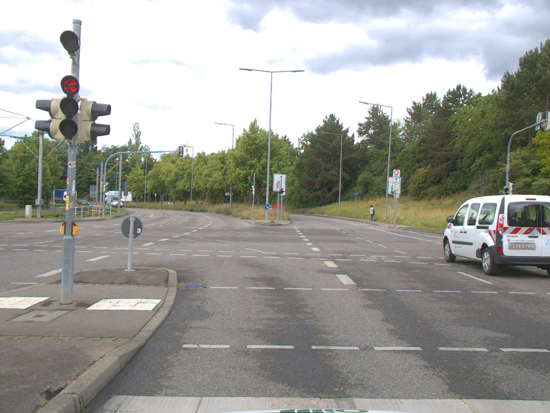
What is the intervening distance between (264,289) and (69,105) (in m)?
4.41

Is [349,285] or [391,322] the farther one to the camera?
[349,285]

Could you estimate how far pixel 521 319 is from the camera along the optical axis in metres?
7.56

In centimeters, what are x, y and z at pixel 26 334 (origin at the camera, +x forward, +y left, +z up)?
(637, 280, -137)

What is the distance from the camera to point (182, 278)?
11.0m

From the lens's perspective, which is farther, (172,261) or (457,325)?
(172,261)

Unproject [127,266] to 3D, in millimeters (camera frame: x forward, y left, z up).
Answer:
(13075, 3424, -1327)

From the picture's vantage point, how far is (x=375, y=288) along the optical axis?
10.3 m

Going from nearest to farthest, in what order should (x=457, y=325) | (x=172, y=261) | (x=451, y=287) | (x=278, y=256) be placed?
(x=457, y=325) < (x=451, y=287) < (x=172, y=261) < (x=278, y=256)

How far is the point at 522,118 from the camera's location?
51.6 metres

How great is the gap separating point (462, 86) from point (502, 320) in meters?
67.8

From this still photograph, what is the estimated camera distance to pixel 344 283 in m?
10.8

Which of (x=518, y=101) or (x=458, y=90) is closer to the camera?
(x=518, y=101)

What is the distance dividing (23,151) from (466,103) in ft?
196

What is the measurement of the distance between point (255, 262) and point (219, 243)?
7.68 m

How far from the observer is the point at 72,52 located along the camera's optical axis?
7735 millimetres

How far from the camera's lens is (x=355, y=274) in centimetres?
1223

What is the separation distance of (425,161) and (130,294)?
6716cm

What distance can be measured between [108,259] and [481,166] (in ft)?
197

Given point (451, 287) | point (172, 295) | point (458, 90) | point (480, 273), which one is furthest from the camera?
point (458, 90)

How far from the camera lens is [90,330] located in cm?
653

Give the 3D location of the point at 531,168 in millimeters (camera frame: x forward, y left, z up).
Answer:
(48331, -22704, 3170)

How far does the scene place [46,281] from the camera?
10.5 metres
